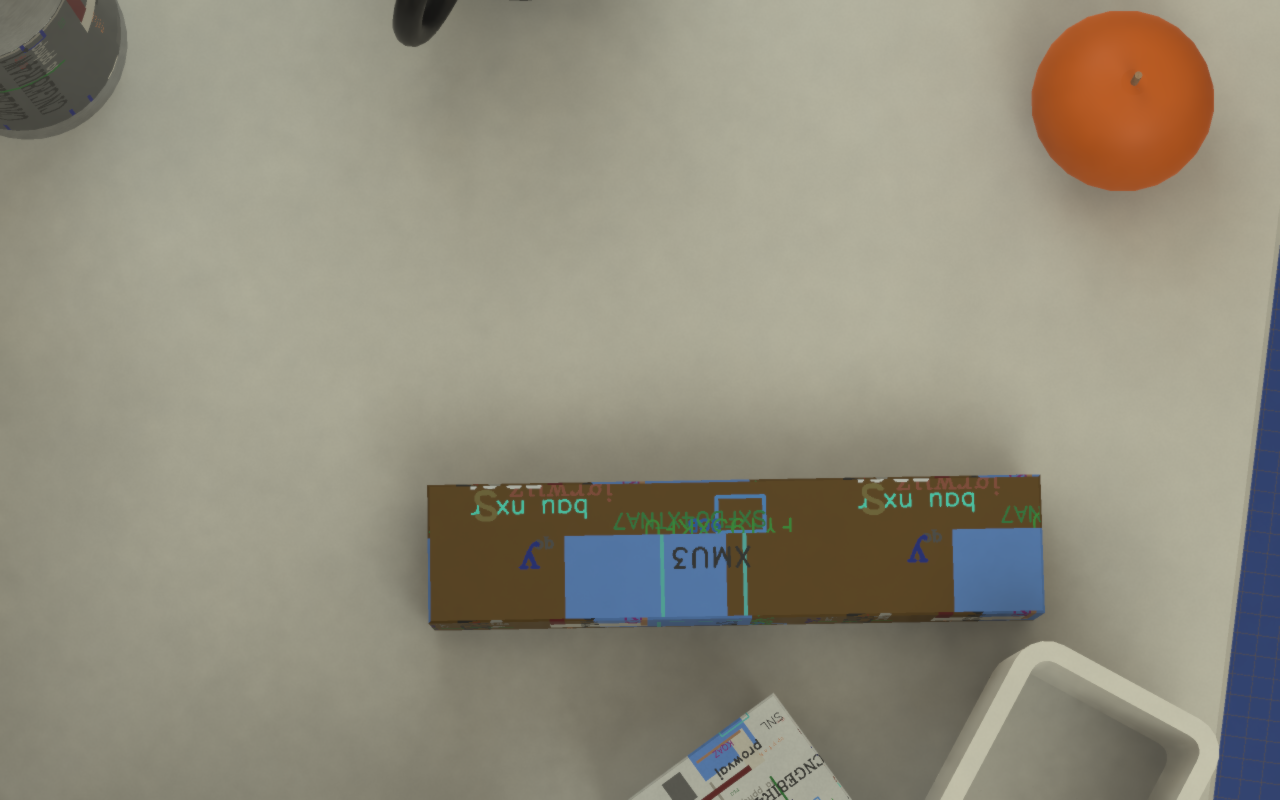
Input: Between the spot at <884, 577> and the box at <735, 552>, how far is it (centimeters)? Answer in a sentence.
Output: A straight line from the box at <735, 552> to the spot at <884, 577> would be 5.0 centimeters long.
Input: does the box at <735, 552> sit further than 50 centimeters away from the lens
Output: yes
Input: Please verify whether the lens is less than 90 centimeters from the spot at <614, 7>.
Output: no
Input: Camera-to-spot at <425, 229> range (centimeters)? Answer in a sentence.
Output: Measured from the camera, the spot at <425, 229> is 118.2 centimeters away.
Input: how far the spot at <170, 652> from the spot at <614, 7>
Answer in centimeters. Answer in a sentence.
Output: Going straight from the spot at <170, 652> to the spot at <614, 7> covers 27.1 centimeters.
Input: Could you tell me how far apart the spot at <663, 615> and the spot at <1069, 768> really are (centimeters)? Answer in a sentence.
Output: A straight line from the spot at <663, 615> to the spot at <1069, 768> would be 15.0 centimeters long.
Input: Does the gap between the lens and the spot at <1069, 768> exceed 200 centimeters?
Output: no
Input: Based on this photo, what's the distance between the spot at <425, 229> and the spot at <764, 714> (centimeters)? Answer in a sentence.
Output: The Euclidean distance from the spot at <425, 229> to the spot at <764, 714> measures 21.2 centimeters.
